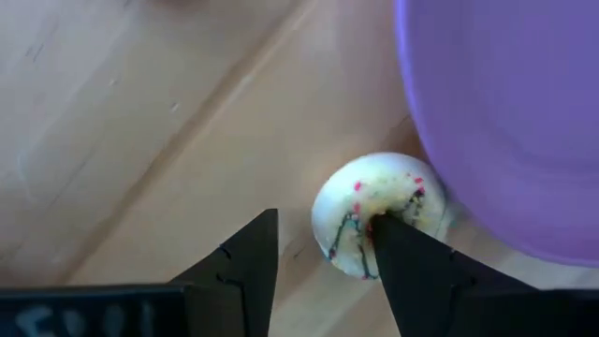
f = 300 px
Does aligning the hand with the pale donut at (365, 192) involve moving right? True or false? true
